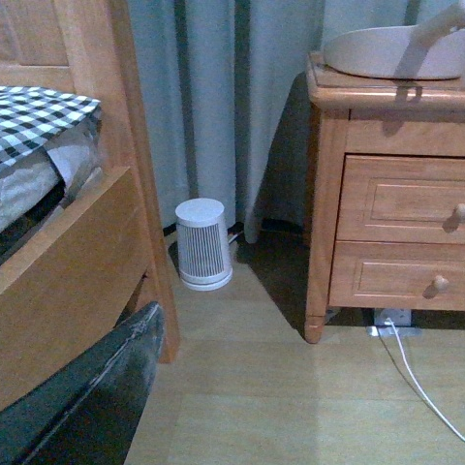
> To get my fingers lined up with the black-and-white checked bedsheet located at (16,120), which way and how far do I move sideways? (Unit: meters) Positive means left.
0.264
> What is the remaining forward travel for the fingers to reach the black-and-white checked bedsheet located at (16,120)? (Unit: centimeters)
29.9
